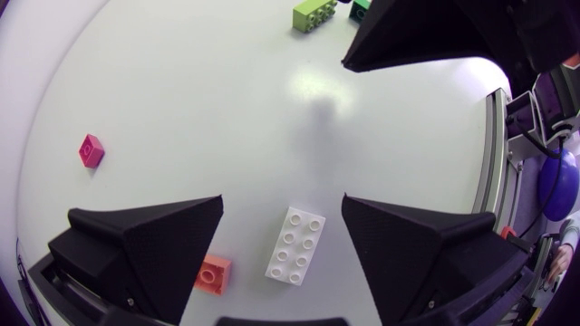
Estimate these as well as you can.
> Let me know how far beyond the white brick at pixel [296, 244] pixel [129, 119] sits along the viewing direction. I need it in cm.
4.2 cm
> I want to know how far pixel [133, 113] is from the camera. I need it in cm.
20.5 cm
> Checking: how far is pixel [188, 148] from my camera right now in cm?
19.2 cm
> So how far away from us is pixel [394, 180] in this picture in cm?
17.8 cm
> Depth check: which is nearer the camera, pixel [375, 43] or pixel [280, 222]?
Pixel [375, 43]
